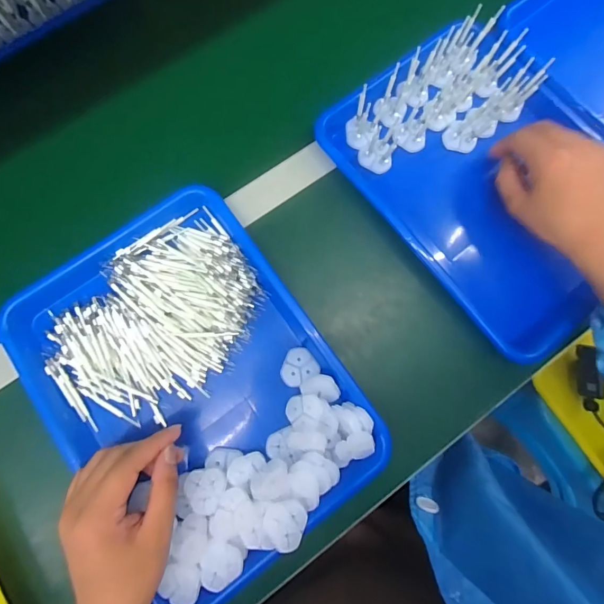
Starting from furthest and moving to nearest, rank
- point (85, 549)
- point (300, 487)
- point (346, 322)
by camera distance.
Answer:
1. point (346, 322)
2. point (300, 487)
3. point (85, 549)

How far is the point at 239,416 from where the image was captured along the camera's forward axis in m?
0.42

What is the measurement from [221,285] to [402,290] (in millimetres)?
190

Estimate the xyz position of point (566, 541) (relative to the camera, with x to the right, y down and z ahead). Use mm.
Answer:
(196, 175, 336)

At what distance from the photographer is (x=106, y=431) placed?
397mm

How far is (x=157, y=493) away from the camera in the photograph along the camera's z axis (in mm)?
337

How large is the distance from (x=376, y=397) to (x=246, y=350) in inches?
5.60

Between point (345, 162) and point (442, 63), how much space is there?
0.17m

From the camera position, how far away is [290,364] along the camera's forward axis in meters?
0.41

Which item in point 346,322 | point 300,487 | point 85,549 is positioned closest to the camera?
point 85,549

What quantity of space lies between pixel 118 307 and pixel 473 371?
14.37 inches

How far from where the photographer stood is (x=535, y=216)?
0.39m

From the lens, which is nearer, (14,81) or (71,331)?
(71,331)

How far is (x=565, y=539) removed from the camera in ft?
1.11

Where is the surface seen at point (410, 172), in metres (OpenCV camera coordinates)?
(0.121, -0.148, 0.448)

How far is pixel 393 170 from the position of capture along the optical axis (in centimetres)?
44.5

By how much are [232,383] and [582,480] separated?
1.872ft

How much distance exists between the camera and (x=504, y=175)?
41.0cm

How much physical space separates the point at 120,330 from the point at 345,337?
0.22m

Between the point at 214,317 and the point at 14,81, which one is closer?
the point at 214,317

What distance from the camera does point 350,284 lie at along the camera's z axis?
17.14 inches

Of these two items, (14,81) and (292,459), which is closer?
(292,459)

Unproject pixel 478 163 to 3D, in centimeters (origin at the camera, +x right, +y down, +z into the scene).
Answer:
(20.1, -15.9, 45.3)
